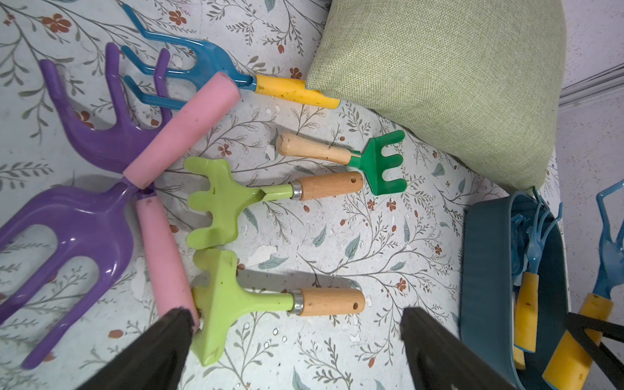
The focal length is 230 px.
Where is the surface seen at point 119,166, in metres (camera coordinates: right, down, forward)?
(-0.142, -0.020, 0.166)

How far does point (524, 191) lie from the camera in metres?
0.383

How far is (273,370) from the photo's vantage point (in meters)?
0.216

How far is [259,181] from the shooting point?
0.233 m

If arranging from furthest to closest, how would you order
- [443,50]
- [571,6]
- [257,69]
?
[571,6]
[257,69]
[443,50]

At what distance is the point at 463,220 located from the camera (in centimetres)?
39.0

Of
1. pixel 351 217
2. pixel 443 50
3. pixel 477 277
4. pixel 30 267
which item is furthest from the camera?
pixel 477 277

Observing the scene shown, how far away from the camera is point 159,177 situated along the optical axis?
0.630 ft

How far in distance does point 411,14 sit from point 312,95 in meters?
0.112

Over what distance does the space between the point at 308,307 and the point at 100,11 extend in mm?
296

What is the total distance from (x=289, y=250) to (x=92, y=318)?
0.156 m

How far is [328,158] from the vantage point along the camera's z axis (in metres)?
0.256

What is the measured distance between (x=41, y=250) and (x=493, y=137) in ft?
1.441

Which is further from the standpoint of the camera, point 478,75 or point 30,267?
point 478,75

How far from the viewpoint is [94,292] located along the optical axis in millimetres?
155

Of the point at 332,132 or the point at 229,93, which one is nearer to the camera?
the point at 229,93

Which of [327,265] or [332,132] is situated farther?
[332,132]

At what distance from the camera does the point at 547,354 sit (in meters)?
0.372

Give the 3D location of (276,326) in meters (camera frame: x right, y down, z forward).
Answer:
(-0.034, 0.116, 0.223)

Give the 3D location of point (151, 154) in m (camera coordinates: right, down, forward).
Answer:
(-0.114, -0.027, 0.161)

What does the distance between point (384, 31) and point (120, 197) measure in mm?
247

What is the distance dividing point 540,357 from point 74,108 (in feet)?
2.086

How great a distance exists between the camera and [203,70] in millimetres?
212
